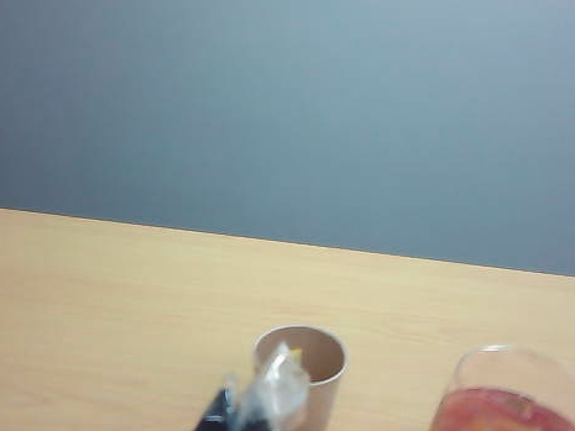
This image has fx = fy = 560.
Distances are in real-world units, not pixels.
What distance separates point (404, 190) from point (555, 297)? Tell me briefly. ~30.3 inches
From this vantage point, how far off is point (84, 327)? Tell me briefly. Depth: 23.9 inches.
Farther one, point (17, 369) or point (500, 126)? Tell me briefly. Point (500, 126) sits farther back.
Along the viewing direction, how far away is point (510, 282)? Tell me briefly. Somewhere near 31.2 inches.
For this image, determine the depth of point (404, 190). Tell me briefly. It's 59.6 inches away.
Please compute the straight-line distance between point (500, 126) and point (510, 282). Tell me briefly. roughly 28.5 inches
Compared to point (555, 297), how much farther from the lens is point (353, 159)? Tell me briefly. It's 28.7 inches farther away.
